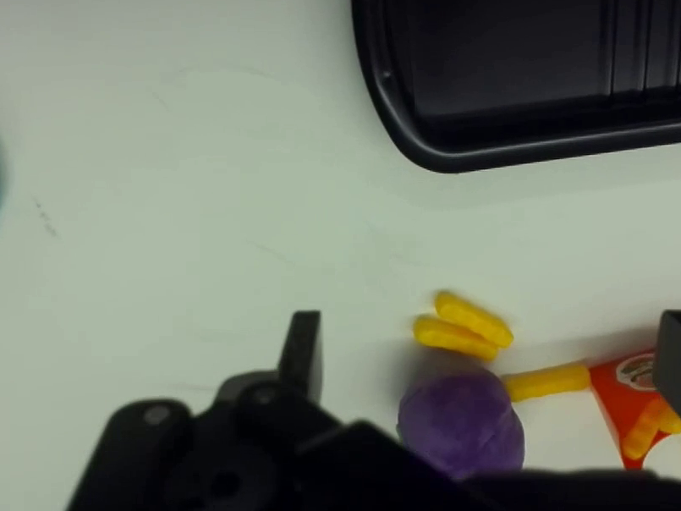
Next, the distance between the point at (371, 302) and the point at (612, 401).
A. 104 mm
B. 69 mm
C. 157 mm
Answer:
C
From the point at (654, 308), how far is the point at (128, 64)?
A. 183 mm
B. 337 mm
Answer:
B
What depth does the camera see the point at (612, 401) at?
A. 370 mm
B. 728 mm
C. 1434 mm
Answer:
A
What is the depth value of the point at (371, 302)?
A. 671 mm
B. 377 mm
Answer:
B
